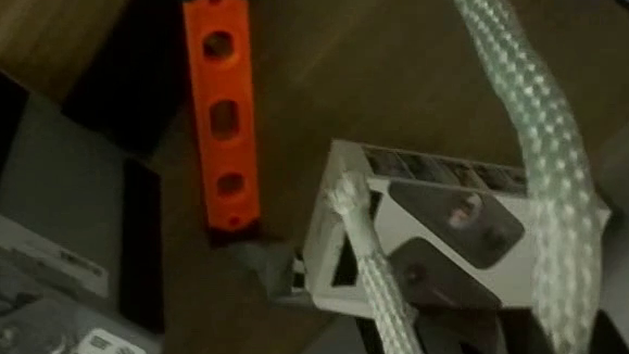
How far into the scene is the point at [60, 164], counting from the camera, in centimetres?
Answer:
51.7 centimetres
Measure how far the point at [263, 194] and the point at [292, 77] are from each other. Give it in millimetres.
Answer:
102 millimetres
